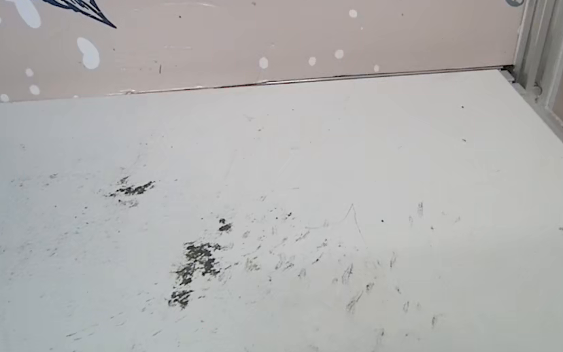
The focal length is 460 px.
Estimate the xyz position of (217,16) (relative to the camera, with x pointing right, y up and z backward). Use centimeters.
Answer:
(-5.7, 14.3, -46.5)

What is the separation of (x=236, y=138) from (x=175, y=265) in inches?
5.16

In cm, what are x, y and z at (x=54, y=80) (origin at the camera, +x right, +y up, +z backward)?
(-21.3, 8.6, -49.6)

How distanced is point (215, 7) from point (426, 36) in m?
0.21

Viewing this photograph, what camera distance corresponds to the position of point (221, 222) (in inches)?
12.20

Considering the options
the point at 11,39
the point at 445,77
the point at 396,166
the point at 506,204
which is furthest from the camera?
the point at 11,39

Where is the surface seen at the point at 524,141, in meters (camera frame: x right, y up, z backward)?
(0.201, 0.027, -0.349)

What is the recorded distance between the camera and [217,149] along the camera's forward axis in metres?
0.38

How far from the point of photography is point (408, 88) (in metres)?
0.43

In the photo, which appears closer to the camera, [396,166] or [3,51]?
[396,166]

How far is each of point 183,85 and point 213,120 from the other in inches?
4.14

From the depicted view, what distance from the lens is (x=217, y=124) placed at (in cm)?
40.6

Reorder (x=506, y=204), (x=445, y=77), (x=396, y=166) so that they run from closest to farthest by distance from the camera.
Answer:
(x=506, y=204) → (x=396, y=166) → (x=445, y=77)

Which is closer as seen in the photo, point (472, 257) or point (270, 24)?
point (472, 257)

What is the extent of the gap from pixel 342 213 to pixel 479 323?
0.364ft

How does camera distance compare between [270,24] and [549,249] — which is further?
[270,24]

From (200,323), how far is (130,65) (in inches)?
12.33

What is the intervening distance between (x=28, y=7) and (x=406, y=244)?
0.40 metres

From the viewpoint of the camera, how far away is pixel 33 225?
32.5 cm

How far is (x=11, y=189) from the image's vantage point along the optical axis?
14.15 inches

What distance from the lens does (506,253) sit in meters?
0.26

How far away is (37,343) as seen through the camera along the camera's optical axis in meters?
0.25

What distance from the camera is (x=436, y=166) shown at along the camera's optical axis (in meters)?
0.33
